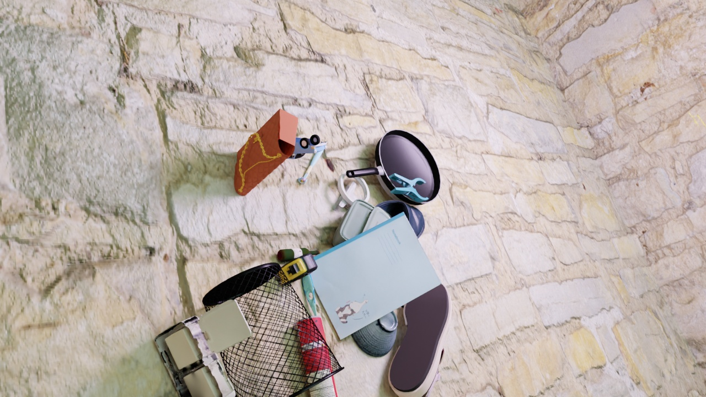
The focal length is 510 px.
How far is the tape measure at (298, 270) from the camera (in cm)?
102.1
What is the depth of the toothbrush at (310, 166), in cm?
122.9
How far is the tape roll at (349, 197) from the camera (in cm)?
124.3
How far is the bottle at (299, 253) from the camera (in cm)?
106.9
